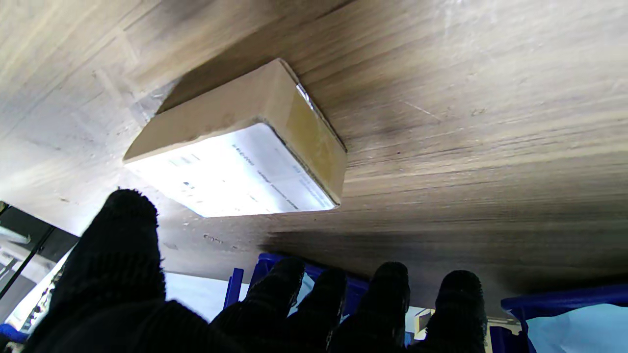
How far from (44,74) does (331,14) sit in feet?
0.74

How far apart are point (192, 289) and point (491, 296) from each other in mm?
748

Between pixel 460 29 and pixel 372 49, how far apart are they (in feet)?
0.12

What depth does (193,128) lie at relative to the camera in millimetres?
148

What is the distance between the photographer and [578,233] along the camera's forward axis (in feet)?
0.65

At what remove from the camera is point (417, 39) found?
117 millimetres

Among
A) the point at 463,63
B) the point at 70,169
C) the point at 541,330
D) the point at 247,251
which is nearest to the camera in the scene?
the point at 463,63

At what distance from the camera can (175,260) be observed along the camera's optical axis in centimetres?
64.9

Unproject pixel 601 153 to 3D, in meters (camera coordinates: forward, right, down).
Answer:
(0.139, 0.159, -0.014)

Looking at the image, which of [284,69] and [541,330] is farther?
[541,330]

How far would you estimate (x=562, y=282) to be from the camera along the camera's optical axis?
0.27m

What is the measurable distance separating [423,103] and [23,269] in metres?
1.88

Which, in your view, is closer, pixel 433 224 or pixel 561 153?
pixel 561 153

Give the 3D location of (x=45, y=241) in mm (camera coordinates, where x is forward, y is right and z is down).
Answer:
(1353, -1308, 313)

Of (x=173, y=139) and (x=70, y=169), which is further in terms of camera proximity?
(x=70, y=169)

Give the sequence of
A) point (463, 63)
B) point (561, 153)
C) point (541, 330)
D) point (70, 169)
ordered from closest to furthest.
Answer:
point (463, 63) < point (561, 153) < point (541, 330) < point (70, 169)

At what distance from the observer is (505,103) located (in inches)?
5.13

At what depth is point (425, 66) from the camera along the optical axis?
126 millimetres

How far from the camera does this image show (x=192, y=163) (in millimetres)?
159

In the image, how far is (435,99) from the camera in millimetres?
138

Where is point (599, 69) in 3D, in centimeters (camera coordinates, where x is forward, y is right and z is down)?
(10.8, 12.4, -4.6)

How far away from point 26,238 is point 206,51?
1821mm

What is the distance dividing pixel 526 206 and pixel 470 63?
0.13 m
